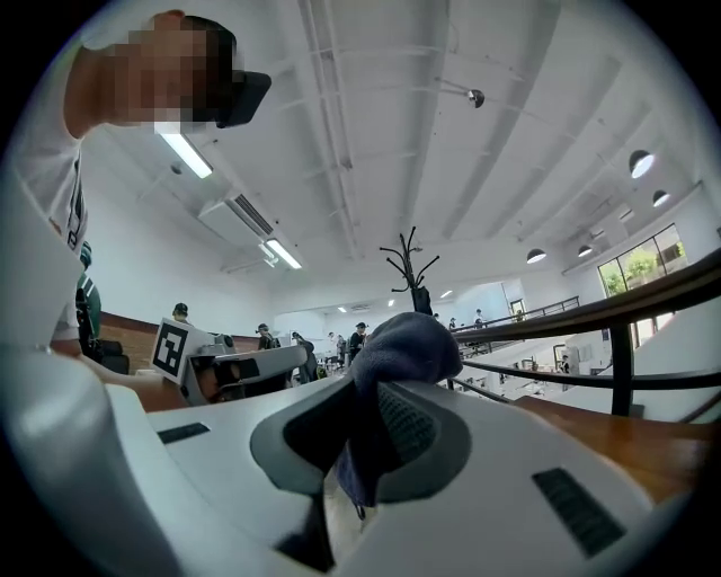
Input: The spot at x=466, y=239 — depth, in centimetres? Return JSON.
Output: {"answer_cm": 500.4}
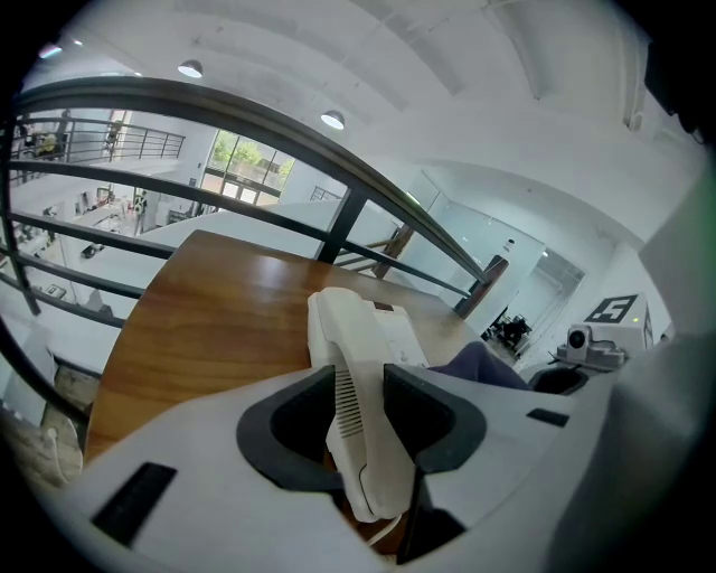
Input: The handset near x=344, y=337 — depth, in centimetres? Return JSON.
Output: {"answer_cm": 13.3}
